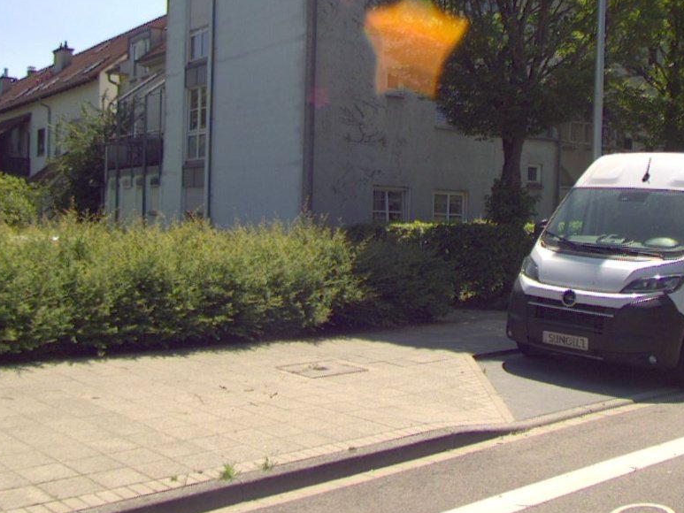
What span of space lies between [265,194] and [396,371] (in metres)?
13.2

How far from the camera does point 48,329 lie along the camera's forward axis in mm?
8238

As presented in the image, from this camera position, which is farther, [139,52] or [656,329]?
[139,52]

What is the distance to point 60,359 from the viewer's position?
8147mm

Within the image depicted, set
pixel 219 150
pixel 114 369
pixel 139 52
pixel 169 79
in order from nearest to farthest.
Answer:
pixel 114 369 → pixel 219 150 → pixel 169 79 → pixel 139 52

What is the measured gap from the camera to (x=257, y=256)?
1074 cm

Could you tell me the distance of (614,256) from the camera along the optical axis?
9.44 meters

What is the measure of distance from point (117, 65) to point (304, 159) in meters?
16.9

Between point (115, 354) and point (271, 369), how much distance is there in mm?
1616

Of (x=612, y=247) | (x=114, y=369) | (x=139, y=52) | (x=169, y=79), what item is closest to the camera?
(x=114, y=369)

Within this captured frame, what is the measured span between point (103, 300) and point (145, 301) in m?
0.63

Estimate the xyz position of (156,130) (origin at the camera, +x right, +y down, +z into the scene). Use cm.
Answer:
(-693, -451, 3205)

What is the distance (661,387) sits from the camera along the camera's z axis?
897 cm

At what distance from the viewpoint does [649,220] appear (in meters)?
10.9

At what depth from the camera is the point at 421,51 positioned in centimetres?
1549

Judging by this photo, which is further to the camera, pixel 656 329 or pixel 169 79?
pixel 169 79

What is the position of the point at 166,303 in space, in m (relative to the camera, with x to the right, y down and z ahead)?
(-1.89, 0.49, 9.31)

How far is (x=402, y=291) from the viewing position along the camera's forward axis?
39.7 feet

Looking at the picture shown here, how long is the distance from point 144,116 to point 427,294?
23427mm

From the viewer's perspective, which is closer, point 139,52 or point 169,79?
point 169,79

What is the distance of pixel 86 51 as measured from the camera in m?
50.1

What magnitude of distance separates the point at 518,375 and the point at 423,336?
6.75ft

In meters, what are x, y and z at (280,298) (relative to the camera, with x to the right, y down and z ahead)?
(-0.75, 0.48, 10.44)
